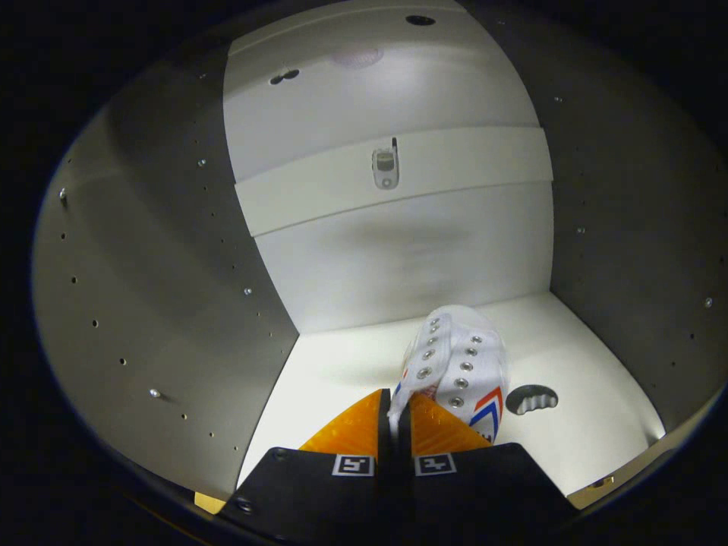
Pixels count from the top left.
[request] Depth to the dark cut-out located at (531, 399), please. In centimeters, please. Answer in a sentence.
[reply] Relative to the camera, the dark cut-out located at (531, 399) sits at a depth of 13.0 centimeters.
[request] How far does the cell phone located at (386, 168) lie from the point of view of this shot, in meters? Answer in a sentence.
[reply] The range from the camera to the cell phone located at (386, 168) is 0.205 meters.
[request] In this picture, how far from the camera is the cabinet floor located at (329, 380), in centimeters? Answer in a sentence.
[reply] The range from the camera to the cabinet floor located at (329, 380) is 21.8 centimeters.
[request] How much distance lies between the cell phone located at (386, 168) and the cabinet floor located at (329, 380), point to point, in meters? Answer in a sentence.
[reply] The vector from the cell phone located at (386, 168) to the cabinet floor located at (329, 380) has a length of 0.232 meters.
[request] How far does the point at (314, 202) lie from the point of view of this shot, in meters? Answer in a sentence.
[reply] The point at (314, 202) is at a depth of 0.225 meters.
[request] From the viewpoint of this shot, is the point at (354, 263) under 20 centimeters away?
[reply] no
